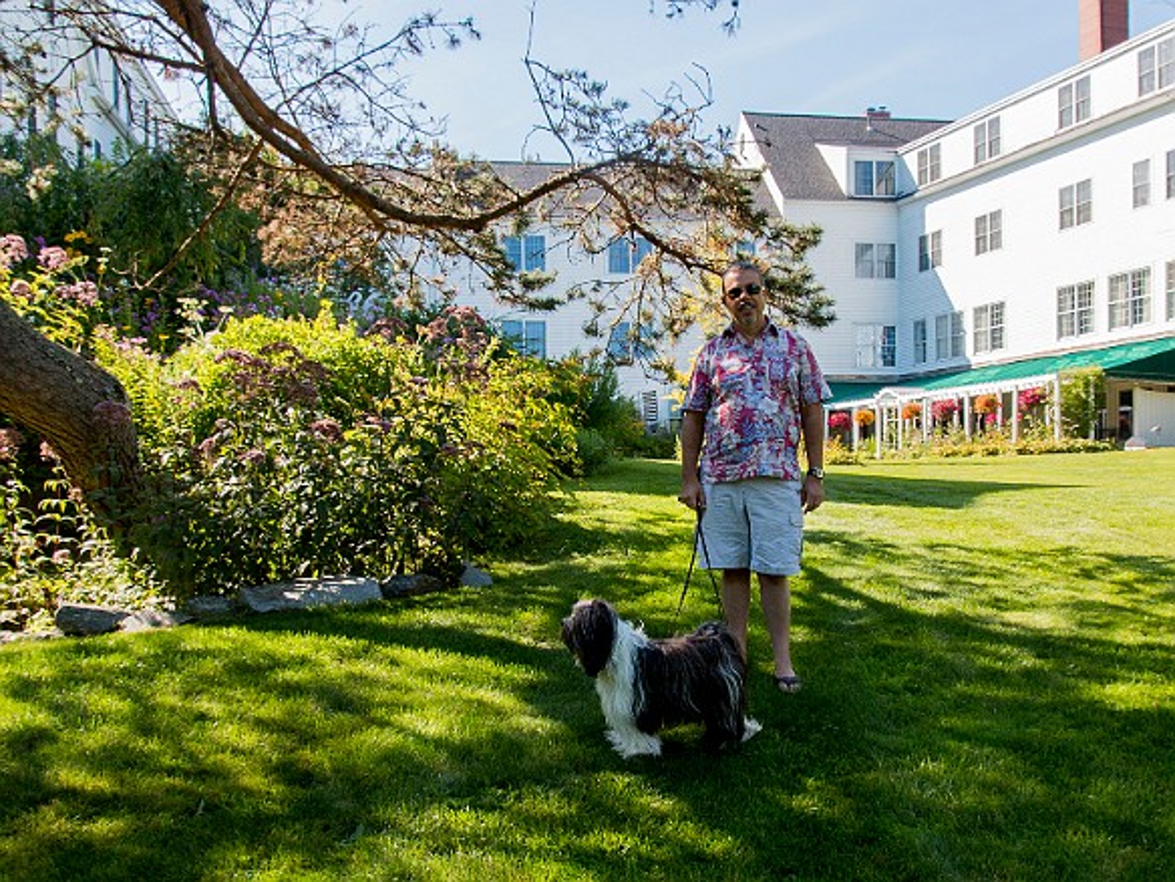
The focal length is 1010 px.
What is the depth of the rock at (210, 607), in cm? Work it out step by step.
Opposite edges: (184, 608), (236, 605)
Physical span ≈ 30.5 cm
Span in the image = √((236 - 184)² + (608 - 605)²) = 52 px
Distance = focal length × physical span / span in the image = 1010 × 30.5 / 52 = 592.4 cm
